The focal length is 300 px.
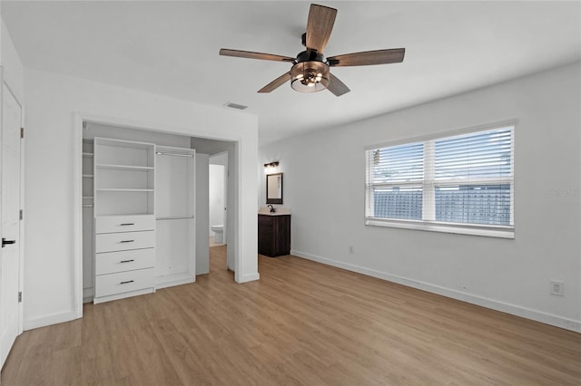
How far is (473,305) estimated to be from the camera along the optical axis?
3.45m

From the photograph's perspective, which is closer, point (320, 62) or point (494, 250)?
point (320, 62)

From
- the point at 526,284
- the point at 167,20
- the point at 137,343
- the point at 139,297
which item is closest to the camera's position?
the point at 167,20

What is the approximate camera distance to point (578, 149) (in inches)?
111

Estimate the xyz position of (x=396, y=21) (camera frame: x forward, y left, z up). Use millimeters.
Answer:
(2166, -767, 1247)

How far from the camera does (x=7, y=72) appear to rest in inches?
90.6

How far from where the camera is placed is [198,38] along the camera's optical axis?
2.37 m

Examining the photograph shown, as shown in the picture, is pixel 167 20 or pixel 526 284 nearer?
pixel 167 20

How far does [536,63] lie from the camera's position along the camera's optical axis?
112 inches

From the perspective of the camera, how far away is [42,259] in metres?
2.92

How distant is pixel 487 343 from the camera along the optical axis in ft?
8.41

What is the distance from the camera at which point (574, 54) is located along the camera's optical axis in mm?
2668

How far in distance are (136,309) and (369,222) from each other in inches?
134

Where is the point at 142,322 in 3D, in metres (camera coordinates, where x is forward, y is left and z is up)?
(2.97, 1.48, -1.29)

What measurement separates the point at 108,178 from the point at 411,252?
13.7 feet

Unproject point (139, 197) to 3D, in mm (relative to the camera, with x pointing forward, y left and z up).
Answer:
(4074, 2062, -68)

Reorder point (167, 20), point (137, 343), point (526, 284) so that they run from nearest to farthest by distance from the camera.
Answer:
point (167, 20), point (137, 343), point (526, 284)

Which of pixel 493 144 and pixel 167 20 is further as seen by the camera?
pixel 493 144

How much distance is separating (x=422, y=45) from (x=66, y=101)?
3.46 meters

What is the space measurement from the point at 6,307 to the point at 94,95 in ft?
7.02

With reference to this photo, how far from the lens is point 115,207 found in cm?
391

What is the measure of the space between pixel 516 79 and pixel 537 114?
17.7 inches

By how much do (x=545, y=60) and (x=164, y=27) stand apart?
10.9 feet
